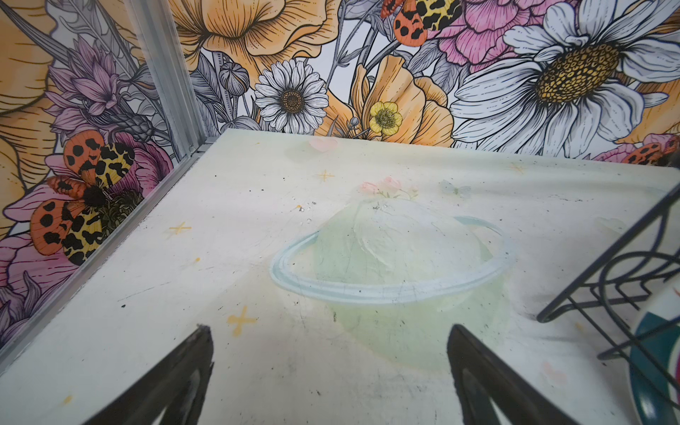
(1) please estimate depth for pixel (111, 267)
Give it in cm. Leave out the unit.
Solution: 23.1
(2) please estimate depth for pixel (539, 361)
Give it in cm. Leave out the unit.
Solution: 19.0
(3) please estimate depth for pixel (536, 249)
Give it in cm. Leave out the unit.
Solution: 27.4
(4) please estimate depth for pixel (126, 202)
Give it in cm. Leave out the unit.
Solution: 34.0
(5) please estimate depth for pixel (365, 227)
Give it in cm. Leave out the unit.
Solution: 28.8
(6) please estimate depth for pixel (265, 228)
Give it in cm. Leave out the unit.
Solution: 27.8
